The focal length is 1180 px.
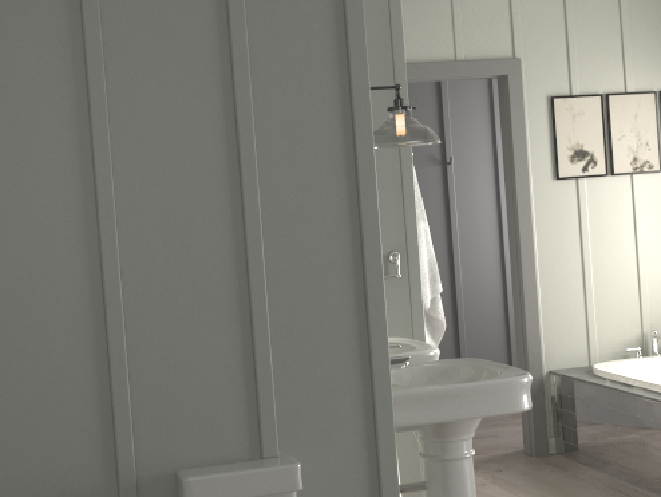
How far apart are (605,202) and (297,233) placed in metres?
3.73

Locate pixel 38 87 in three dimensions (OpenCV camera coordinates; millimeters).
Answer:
(-781, -429, 3134)

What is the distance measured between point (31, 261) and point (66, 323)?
0.19 m

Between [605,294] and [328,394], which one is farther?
[605,294]

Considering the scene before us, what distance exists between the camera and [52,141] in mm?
3147

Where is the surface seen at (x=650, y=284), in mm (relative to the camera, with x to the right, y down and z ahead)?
(1818, 204, 6769)

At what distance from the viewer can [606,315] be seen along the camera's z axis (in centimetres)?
670

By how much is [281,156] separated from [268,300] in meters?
0.41

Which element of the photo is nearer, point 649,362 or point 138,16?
point 138,16

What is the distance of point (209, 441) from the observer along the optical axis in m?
3.28

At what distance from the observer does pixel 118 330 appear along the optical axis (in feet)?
10.5

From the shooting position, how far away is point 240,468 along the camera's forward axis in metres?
3.20

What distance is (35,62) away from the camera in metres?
3.13

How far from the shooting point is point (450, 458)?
3832 mm

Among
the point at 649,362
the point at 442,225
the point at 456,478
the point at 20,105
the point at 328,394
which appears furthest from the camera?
the point at 442,225

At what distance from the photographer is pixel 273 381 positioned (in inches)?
131

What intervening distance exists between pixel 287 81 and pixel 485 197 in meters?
4.72

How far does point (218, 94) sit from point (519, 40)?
3593 mm

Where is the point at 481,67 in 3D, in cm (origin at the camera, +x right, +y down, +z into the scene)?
(82, -98, 644)

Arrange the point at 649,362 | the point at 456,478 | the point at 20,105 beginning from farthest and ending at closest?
the point at 649,362 → the point at 456,478 → the point at 20,105

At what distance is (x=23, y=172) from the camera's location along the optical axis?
10.3 feet

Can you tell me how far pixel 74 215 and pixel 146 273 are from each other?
252 mm
